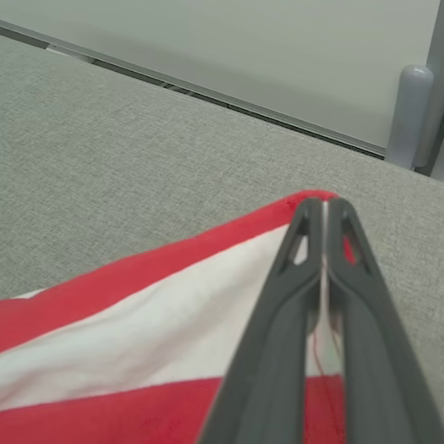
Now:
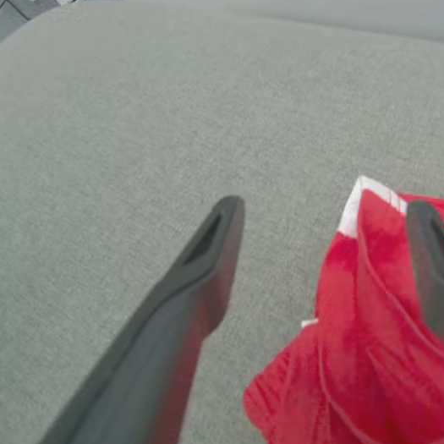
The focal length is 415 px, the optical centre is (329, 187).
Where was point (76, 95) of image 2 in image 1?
out of view
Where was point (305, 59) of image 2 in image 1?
[57, 115]
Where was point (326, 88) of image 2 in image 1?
[62, 156]
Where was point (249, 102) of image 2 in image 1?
out of view
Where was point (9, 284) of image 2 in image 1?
out of view
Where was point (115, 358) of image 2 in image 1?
on the gripper
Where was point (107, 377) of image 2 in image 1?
on the gripper
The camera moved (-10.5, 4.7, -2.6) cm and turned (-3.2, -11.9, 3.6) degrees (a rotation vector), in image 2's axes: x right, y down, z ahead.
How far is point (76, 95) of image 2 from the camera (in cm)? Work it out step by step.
Same point in image 1: out of view, so can't triangulate
Depth by eye: about 35.6 cm
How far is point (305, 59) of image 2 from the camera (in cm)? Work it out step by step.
Same point in image 1: (57, 115)
Lens distortion: small
Without the rotation = (57, 115) rotated by (3.2, 11.9, -3.6) degrees = (161, 113)
Parallax in x = 161 - 305 = -144 px
Pixels from centre = 161 - 329 = -168 px
Depth = (focal length * move right - pixels from centre * move ahead) / parallax = (415 * (-10.5) - (-168) * (-2.6)) / (-144) = (-4357.5 - 436.8) / (-144) = -4794.3 / (-144) = 33.3 cm
